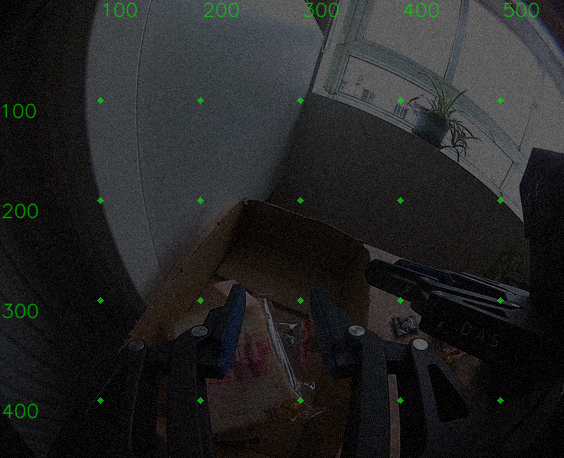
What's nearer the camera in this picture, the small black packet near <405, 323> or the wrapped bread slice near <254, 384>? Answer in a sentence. The closer one is the wrapped bread slice.
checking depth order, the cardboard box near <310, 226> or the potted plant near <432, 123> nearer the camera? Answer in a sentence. The cardboard box is nearer.
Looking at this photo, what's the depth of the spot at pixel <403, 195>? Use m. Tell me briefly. Somewhere near 0.659 metres.
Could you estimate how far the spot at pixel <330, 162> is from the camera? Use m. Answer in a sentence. The camera is 0.683 metres from the spot at pixel <330, 162>.
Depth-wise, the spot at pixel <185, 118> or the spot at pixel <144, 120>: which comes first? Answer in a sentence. The spot at pixel <144, 120> is closest.
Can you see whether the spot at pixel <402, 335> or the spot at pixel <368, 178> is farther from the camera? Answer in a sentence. The spot at pixel <368, 178> is the more distant one.
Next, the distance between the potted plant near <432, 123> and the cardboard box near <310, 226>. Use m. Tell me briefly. Best guess: 0.694 metres.
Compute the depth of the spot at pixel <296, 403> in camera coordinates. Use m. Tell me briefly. Roughly 0.106 metres.
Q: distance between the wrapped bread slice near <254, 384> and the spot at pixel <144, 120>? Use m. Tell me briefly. Roughly 0.186 metres in a straight line.
